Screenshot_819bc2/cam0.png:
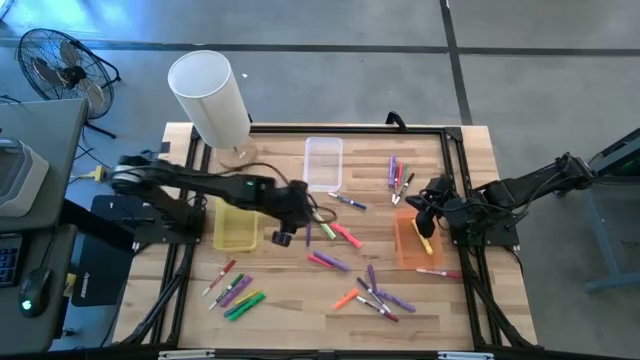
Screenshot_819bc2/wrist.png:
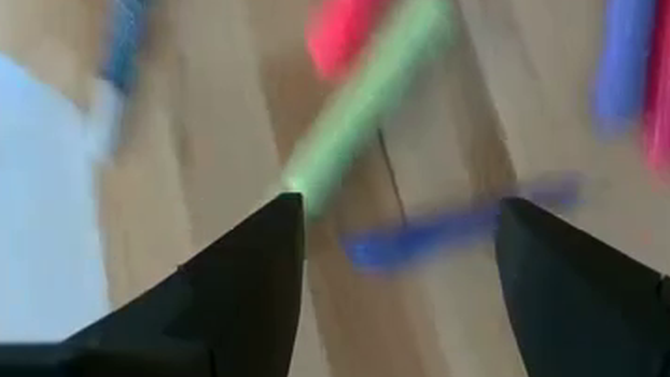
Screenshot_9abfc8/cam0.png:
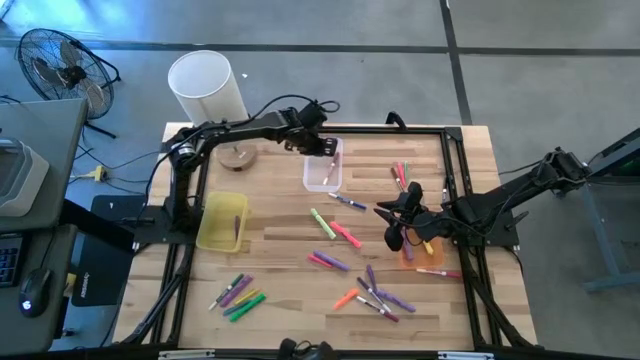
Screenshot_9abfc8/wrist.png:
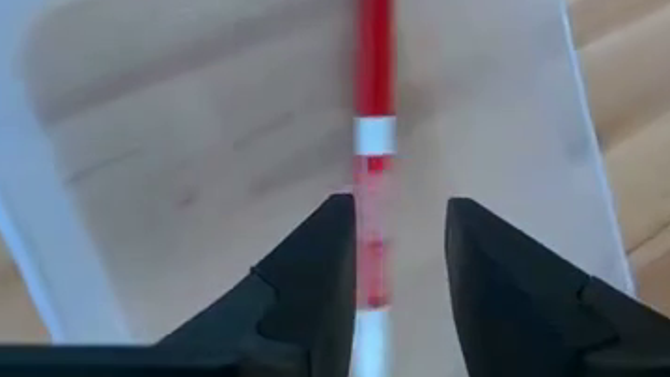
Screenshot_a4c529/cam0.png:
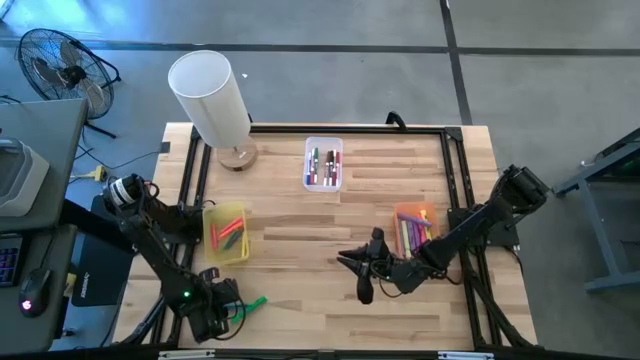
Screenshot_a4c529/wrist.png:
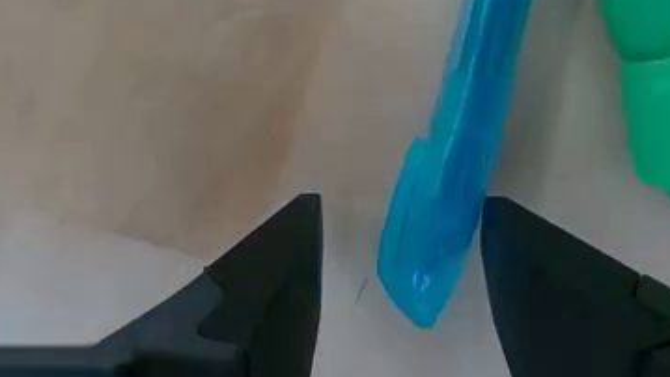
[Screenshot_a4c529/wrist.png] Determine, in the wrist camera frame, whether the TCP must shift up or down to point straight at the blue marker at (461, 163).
Up.
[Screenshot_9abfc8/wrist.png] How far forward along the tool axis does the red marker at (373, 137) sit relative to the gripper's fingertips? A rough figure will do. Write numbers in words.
Seven centimetres.
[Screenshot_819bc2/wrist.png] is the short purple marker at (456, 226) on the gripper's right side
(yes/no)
Yes.
